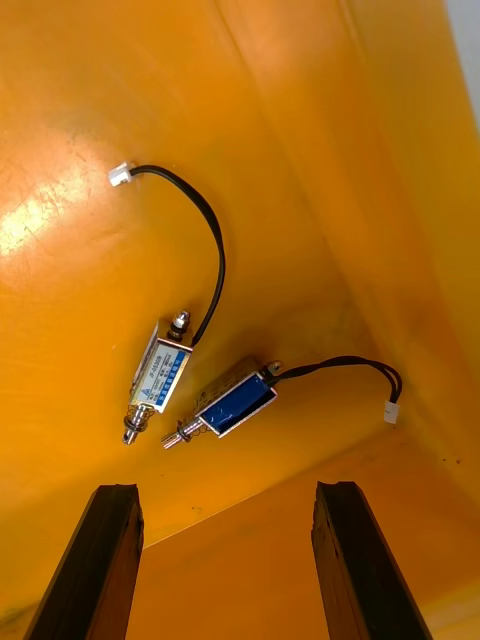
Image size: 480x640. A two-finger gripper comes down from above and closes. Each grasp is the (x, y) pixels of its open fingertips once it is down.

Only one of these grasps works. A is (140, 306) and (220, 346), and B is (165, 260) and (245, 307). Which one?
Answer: A

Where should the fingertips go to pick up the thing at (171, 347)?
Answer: [[107, 446], [214, 278]]

